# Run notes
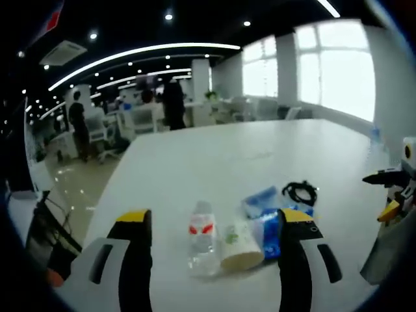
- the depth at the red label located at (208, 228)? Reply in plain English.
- That's 213 millimeters.
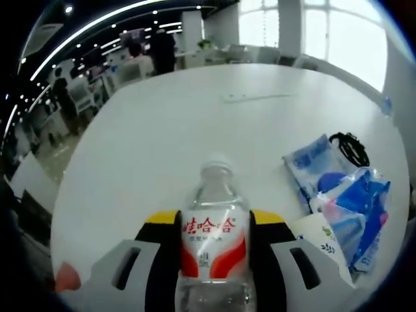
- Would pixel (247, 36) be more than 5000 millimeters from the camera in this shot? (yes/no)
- No.
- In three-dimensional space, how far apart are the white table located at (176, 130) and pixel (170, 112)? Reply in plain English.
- About 82 millimeters.
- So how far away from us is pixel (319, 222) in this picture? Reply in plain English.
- Depth: 69 millimeters.
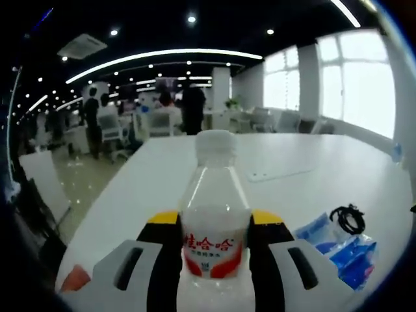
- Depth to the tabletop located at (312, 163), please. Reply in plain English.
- Roughly 489 millimeters from the viewpoint.
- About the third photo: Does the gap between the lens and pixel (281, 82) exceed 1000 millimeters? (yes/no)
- Yes.
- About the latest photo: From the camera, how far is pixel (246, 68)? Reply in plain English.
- 4971 millimeters, roughly.
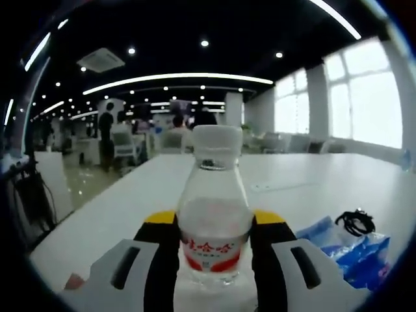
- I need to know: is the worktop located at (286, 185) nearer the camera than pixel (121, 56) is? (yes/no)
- Yes.
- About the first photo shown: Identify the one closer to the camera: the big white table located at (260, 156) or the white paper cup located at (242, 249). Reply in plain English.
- The white paper cup is closer to the camera.
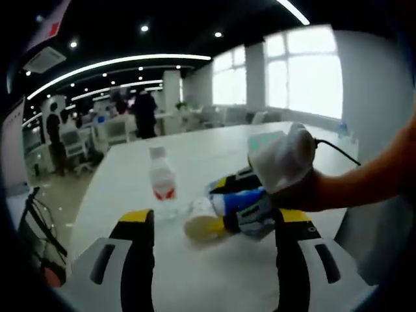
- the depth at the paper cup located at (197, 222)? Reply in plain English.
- Looks like 220 millimeters.
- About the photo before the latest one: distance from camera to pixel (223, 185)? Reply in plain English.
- That's 86 millimeters.
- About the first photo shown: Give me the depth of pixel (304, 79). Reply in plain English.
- Depth: 2124 millimeters.
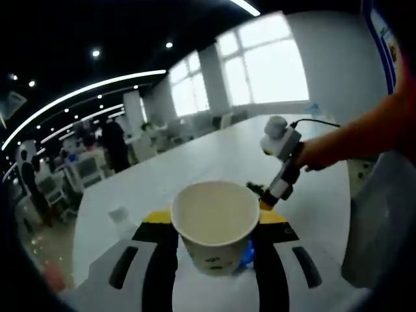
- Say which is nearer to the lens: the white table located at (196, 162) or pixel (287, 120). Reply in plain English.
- The white table located at (196, 162) is closest.
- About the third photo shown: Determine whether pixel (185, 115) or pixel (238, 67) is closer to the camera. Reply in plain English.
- Pixel (185, 115) is nearer.
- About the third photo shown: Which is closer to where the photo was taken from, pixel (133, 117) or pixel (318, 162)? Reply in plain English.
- Pixel (318, 162), it seems.
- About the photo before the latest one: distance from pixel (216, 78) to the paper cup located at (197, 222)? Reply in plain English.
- Looks like 4840 millimeters.
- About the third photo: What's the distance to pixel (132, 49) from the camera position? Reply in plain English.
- That's 2645 millimeters.
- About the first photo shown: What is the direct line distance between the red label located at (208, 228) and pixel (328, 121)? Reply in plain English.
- My estimate is 2149 millimeters.
